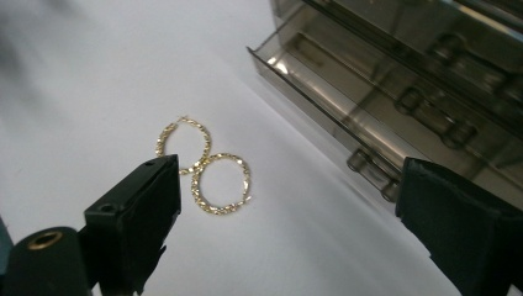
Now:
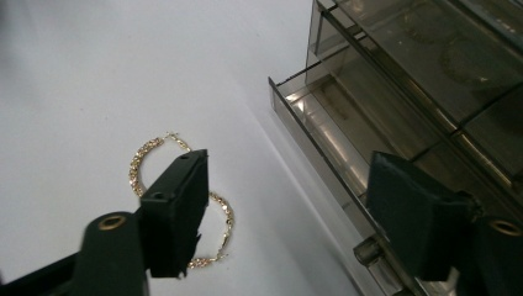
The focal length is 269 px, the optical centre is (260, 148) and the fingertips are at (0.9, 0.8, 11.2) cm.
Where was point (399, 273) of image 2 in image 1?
[385, 169]
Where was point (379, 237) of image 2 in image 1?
[364, 147]
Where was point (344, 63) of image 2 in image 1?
[308, 20]
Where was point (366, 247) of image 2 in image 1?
[356, 157]
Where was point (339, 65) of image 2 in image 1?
[304, 23]
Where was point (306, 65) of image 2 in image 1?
[276, 29]
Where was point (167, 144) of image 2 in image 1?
[181, 126]
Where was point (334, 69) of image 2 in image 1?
[302, 27]
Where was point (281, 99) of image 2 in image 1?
[264, 63]
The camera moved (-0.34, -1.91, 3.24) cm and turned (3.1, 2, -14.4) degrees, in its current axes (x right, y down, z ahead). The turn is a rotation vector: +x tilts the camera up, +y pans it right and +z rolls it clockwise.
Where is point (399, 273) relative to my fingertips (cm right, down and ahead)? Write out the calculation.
Same point in image 1: (385, 169)
Lens distortion: small
With the camera's turn undone = (385, 169) rotated by (-3.1, -2, 14.4) degrees = (364, 212)
Shift in y = 212 - 273 = -61 px
Pixels from centre = 212 - 148 = 64 px
Depth = (focal length × move down - pixels from centre × move ahead) / shift = (269 × (-1.91) - 64 × 3.24) / (-61) = (-513.79 - 207.36) / (-61) = -721.15 / (-61) = 11.8 cm
Right of the camera = (x - centre x) × depth / focal length = (399 - 260) × 11.8 / 269 = 6.1 cm
Down from the camera = (y - centre y) × depth / focal length = (273 - 148) × 11.8 / 269 = 5.5 cm
From the fingertips = (right, down, depth) - fingertips = (6.1, 5.5, 11.8) - (0.9, 0.8, 11.2) = (5.2, 4.7, 0.6) cm
Between the fingers? no
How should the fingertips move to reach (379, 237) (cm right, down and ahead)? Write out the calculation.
Same point in image 1: (364, 147)
Lens distortion: small
With the camera's turn undone = (364, 147) rotated by (-3.1, -2, 14.4) degrees = (349, 186)
Shift in y = 186 - 237 = -51 px
Pixels from centre = 186 - 148 = 38 px
Depth = (focal length × move down - pixels from centre × move ahead) / shift = (269 × (-1.91) - 38 × 3.24) / (-51) = (-513.79 - 123.12) / (-51) = -636.91 / (-51) = 12.5 cm
Right of the camera = (x - centre x) × depth / focal length = (379 - 260) × 12.5 / 269 = 5.5 cm
Down from the camera = (y - centre y) × depth / focal length = (237 - 148) × 12.5 / 269 = 4.1 cm
From the fingertips = (right, down, depth) - fingertips = (5.5, 4.1, 12.5) - (0.9, 0.8, 11.2) = (4.6, 3.3, 1.3) cm
Between the fingers? no
